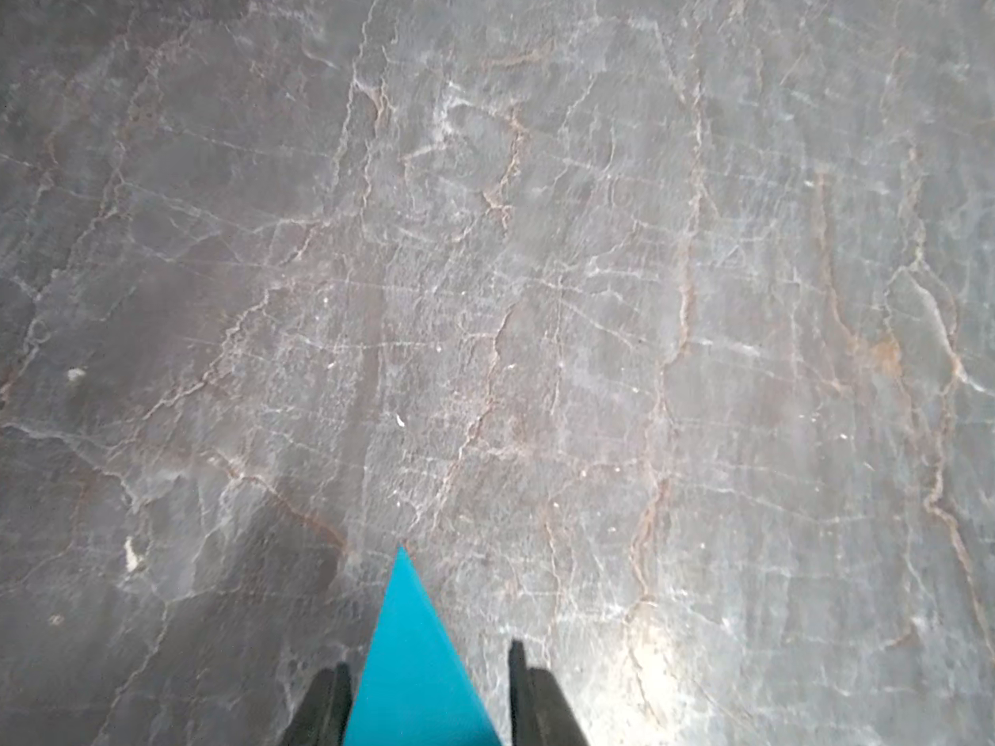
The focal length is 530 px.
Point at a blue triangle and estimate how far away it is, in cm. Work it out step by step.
Position in the image: (419, 735)
Endpoints: (343, 744), (468, 681)
Apparent size = √((468 - 343)² + (744 - 681)²) = 140 px
Physical size ≈ 2.1 cm
Distance = focal length · physical size / apparent size = 530 · 2.1 / 140 = 8.0 cm
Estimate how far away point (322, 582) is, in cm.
13.1
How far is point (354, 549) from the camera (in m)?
0.135
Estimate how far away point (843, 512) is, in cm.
15.6
